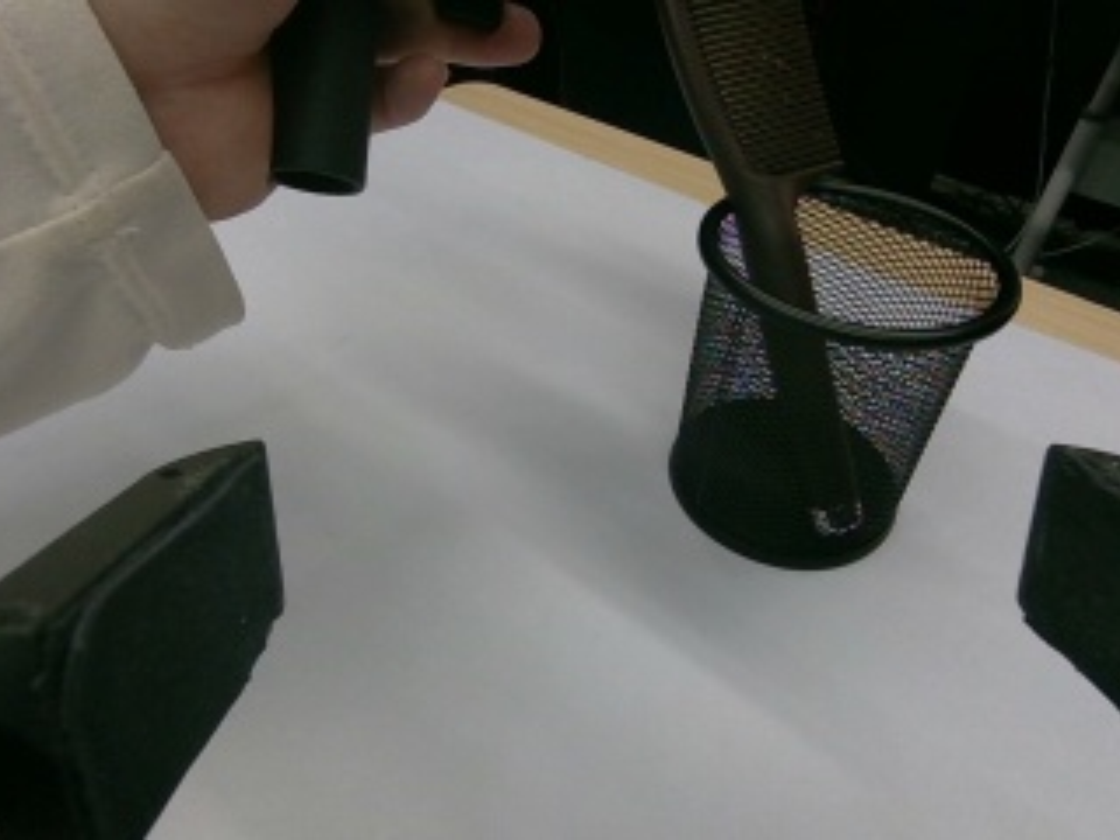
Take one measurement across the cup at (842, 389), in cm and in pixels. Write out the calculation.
Physical size ≈ 12.3 cm
Edges: (818, 568), (869, 190)
Size in pixels = √((869 - 818)² + (568 - 190)²) = 381 px
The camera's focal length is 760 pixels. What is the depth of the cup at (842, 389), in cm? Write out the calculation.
Distance from the camera = focal length × physical size / size in pixels = 760 × 12.3 / 381 = 24.5 cm
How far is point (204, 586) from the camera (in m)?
0.070
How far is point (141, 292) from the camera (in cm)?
17.2
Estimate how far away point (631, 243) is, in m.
0.408
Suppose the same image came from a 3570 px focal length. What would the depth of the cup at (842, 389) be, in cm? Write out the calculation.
Distance from the camera = focal length × physical size / size in pixels = 3570 × 12.3 / 381 = 115.3 cm
